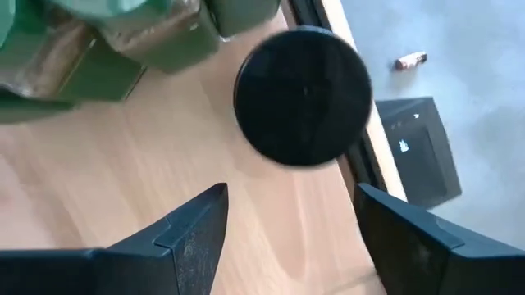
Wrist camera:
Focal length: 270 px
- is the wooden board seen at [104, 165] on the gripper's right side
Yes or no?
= No.
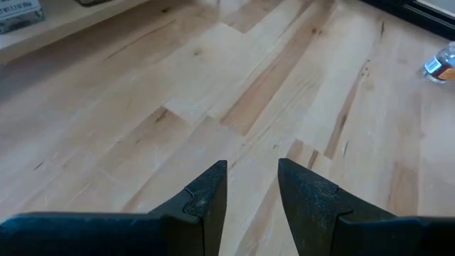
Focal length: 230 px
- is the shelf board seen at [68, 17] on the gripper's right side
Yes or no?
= No.
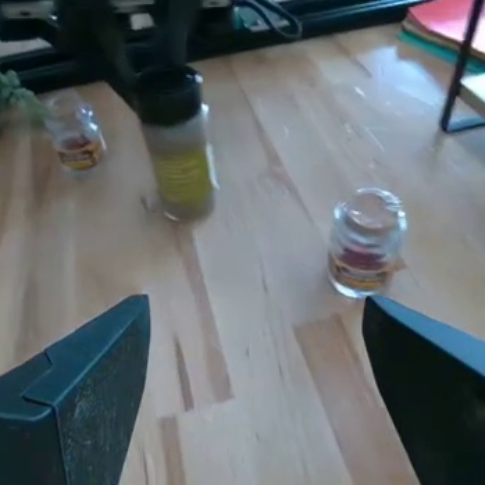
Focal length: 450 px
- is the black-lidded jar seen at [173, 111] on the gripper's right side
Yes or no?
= No.
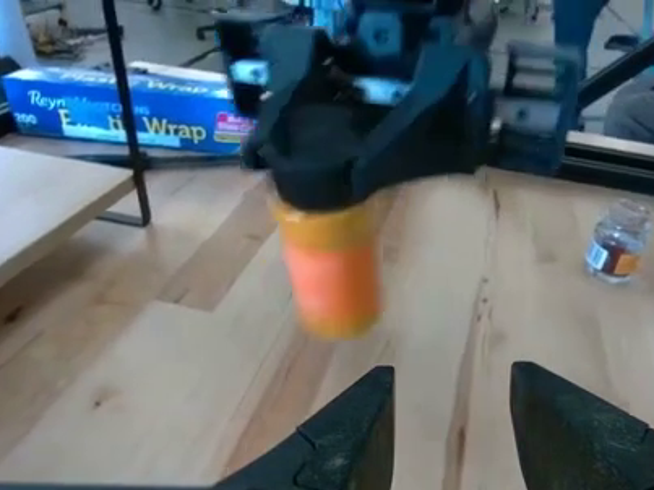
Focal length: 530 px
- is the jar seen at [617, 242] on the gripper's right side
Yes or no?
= Yes.
